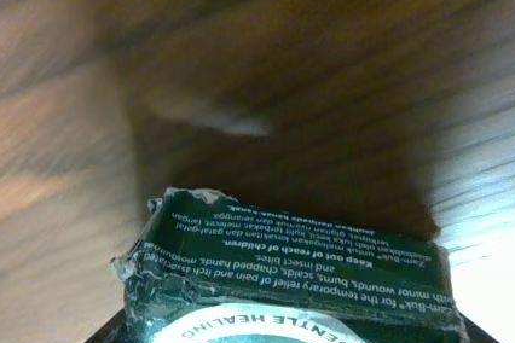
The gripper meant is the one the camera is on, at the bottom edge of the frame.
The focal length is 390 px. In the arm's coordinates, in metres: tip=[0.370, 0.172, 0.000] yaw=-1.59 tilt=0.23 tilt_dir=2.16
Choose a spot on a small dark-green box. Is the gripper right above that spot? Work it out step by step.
Small dark-green box: at (294, 261)
Going straight down, the gripper lands at: (274, 293)
Error right in the image ~ 0.007 m
Error up in the image ~ 0.030 m
Image right, in the arm's axes = (cos(yaw), sin(yaw)) = (cos(-1.59), sin(-1.59)) = (-0.019, -1.000)
Image up, in the arm's axes = (-sin(yaw), cos(yaw)) = (1.000, -0.019)
Move = error right * image right + error up * image up = 0.007 * (-0.019, -1.000) + 0.030 * (1.000, -0.019) = (0.030, -0.008) m
Goal = tip + move = (0.370, 0.172) + (0.030, -0.008) = (0.400, 0.164) m
Length of the move = sqrt(0.030**2 + (-0.008)**2) = 0.031 m
Lined up (within 0.02 m)? 0.031 >= 0.02, so no
